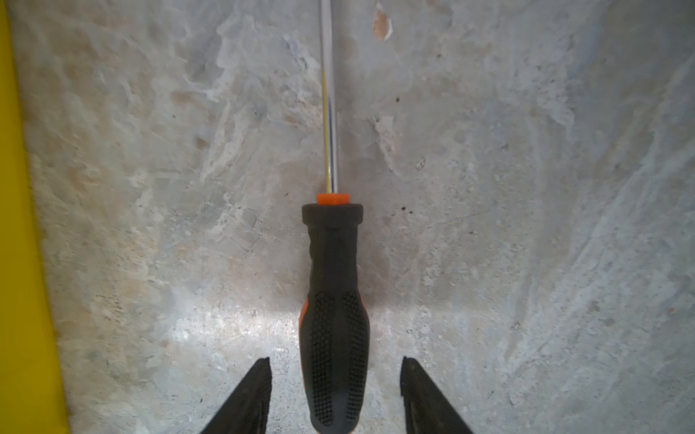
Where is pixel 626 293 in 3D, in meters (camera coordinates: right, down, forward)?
(0.149, 0.034, 0.126)

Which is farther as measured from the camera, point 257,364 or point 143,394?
point 143,394

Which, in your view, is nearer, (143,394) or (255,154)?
(255,154)

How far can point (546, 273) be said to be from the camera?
123 millimetres

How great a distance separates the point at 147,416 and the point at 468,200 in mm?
200

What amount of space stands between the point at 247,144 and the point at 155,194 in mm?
47

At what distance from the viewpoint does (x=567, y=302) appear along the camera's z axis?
126 mm

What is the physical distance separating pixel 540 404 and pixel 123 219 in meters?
0.236

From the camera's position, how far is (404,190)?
0.113 m

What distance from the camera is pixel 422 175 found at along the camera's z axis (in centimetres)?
11.2

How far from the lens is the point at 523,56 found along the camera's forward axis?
0.340 ft

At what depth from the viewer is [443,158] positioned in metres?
0.111

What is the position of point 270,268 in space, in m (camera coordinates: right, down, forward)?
(-0.034, 0.021, 0.119)

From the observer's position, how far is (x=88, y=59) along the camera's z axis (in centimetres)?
9.9

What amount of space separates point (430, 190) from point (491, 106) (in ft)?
0.139

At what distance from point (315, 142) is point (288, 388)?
12.1 cm

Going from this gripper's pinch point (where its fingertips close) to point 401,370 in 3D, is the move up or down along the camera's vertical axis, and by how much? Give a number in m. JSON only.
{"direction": "down", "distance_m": 0.024}

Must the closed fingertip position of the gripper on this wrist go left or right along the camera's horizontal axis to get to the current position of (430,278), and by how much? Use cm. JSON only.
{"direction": "right", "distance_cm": 4.5}

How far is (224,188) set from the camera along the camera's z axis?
0.111 m

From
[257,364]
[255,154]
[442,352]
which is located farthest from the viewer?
[442,352]

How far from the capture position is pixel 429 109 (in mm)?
107

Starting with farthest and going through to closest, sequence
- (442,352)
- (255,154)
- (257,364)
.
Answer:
(442,352) → (255,154) → (257,364)

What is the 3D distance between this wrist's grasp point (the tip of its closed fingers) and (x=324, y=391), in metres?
0.017

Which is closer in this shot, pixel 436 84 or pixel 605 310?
pixel 436 84

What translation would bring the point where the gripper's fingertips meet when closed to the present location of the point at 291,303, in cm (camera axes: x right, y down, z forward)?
(-2.5, -1.3, 2.8)

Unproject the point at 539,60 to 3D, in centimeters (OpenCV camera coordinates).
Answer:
(8.5, -6.6, 10.4)

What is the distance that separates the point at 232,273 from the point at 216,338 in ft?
0.113
